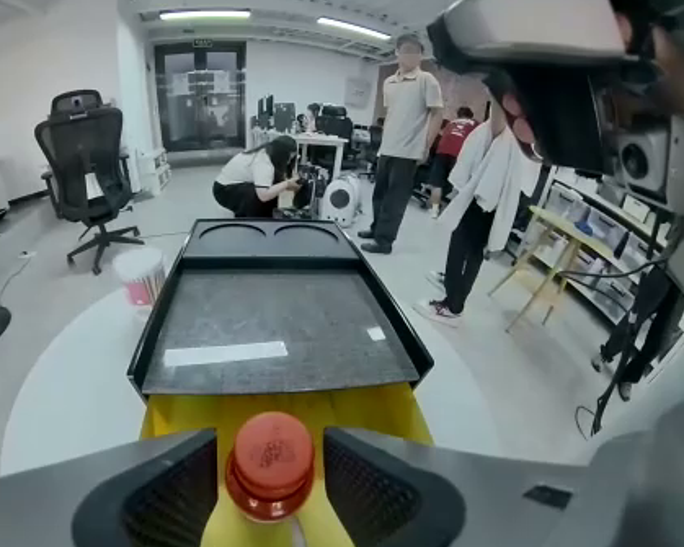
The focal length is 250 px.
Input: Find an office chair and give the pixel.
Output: x=85, y=188
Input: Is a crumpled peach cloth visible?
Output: no
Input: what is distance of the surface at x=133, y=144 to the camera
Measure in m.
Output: 2.34 m
